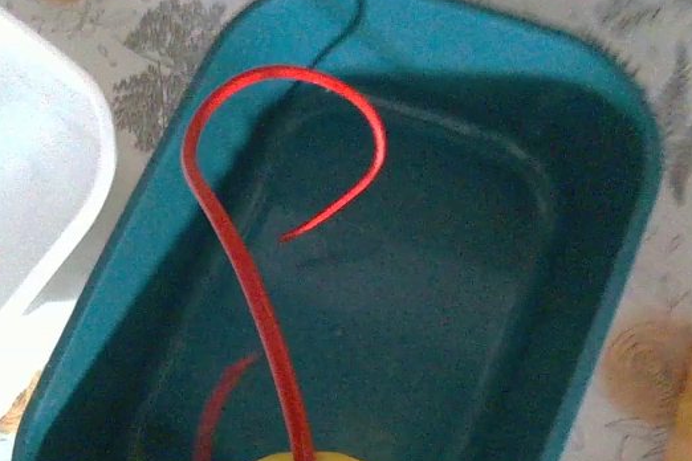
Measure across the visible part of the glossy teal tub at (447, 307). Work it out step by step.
Actual span ≈ 16.2 cm
Edges: (113, 235), (574, 414)
Apparent span = √((574 - 113)² + (414 - 235)²) = 495 px
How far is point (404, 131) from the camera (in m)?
0.242
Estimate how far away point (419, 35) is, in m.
0.201
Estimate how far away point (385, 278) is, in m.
0.232
